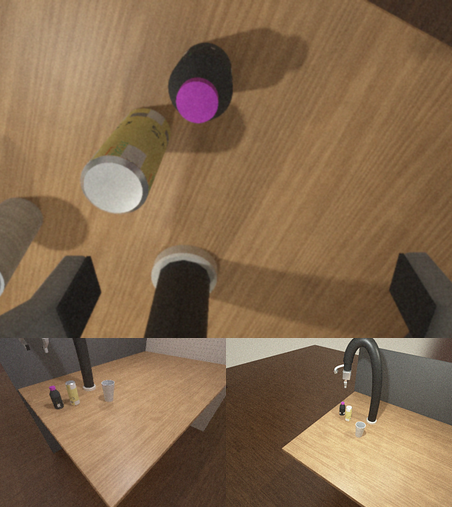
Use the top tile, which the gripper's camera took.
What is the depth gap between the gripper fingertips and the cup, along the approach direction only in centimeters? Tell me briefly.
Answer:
About 19.7 cm.
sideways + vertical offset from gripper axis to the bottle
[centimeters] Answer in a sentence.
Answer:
Shift 2.8 cm left and 2.7 cm up.
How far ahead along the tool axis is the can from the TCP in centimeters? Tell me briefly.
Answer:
Around 15.1 cm forward.
